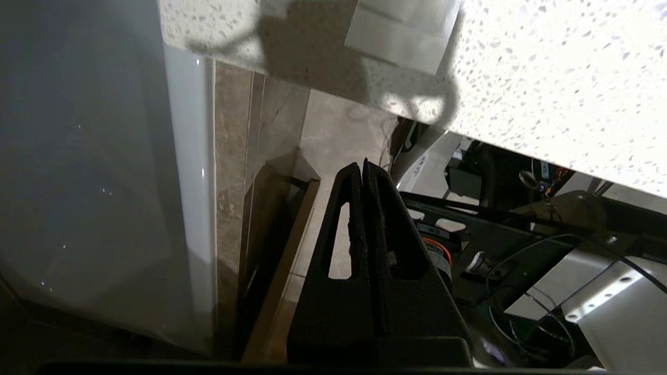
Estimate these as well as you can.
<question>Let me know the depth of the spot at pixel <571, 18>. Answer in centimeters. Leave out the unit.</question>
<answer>18.8</answer>
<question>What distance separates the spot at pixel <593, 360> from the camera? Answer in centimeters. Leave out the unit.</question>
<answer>45.8</answer>
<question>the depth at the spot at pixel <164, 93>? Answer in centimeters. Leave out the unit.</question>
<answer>53.5</answer>
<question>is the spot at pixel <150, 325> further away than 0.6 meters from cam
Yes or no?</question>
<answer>Yes</answer>
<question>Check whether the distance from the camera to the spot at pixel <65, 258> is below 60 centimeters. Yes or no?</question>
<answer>No</answer>
